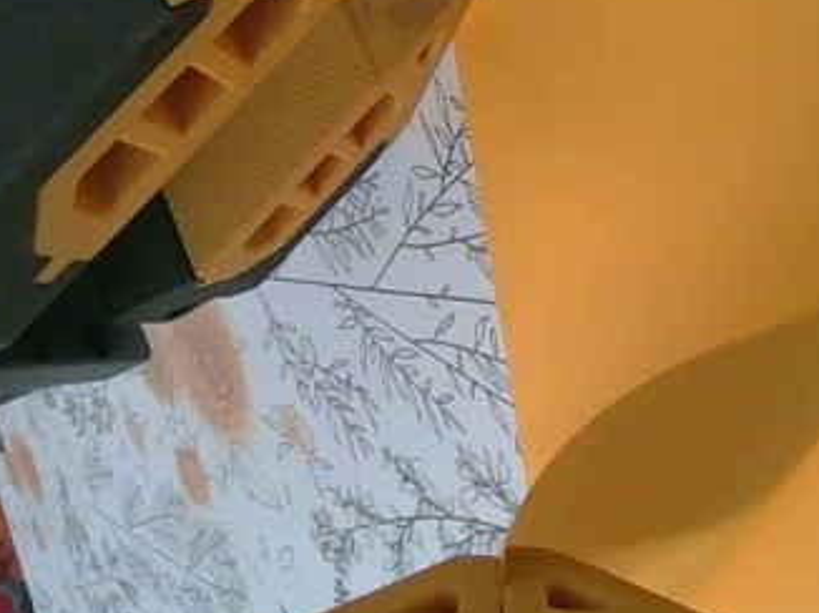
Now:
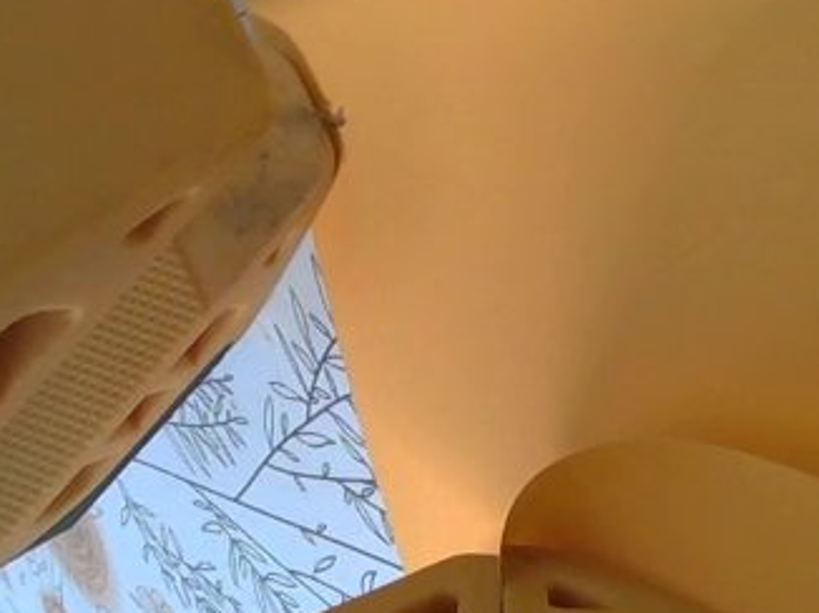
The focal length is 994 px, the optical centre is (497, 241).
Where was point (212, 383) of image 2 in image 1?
[362, 183]
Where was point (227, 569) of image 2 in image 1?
[357, 359]
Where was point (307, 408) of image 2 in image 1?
[442, 181]
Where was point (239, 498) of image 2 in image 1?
[375, 286]
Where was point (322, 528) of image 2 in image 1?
[446, 290]
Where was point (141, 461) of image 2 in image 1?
[290, 278]
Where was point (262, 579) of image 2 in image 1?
[389, 358]
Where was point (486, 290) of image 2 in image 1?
[590, 38]
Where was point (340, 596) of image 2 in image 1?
[456, 351]
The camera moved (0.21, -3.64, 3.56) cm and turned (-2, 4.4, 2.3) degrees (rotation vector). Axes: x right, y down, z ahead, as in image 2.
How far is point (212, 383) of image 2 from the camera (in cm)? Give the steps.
Match in image 1: (362, 183)
Lens distortion: small
Corrected for the turn = (362, 183) rotated by (2, -4.4, -2.3) degrees = (280, 154)
Disparity in y = 154 - 383 = -229 px
Pixels from centre = 154 - 241 = -87 px
Depth = (focal length * move down - pixels from centre * move ahead) / disparity = (994 * (-3.64) - (-87) * 3.56) / (-229) = (-3618.16 - (-309.72)) / (-229) = -3308.44 / (-229) = 14.4 cm
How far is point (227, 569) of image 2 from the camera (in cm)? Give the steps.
Match in image 1: (357, 359)
Lens distortion: small
Corrected for the turn = (357, 359) rotated by (2, -4.4, -2.3) degrees = (283, 332)
Disparity in y = 332 - 569 = -237 px
Pixels from centre = 332 - 241 = 91 px
Depth = (focal length * move down - pixels from centre * move ahead) / disparity = (994 * (-3.64) - 91 * 3.56) / (-237) = (-3618.16 - 323.96) / (-237) = -3942.12 / (-237) = 16.6 cm
